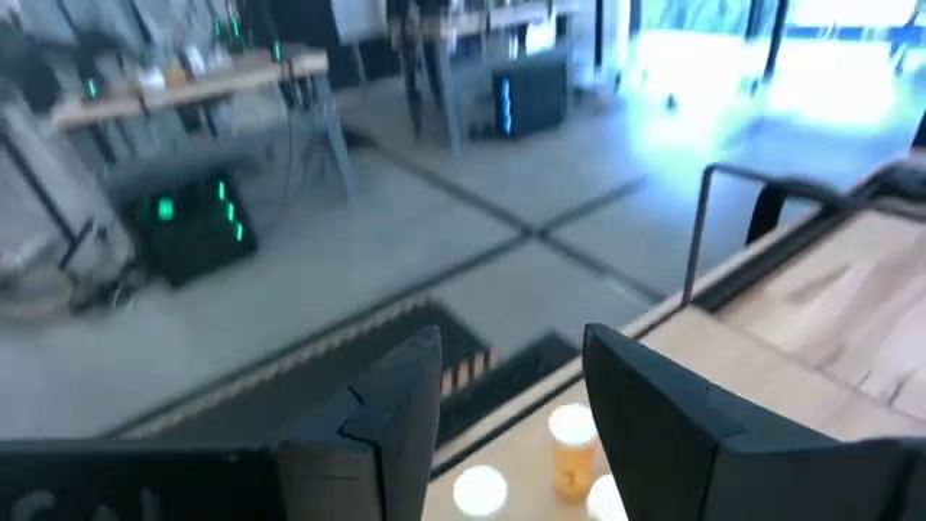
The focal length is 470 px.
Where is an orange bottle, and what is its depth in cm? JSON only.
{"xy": [570, 449], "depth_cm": 26.8}
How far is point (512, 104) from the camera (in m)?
3.173
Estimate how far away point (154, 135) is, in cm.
234.6
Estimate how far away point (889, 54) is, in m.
3.225
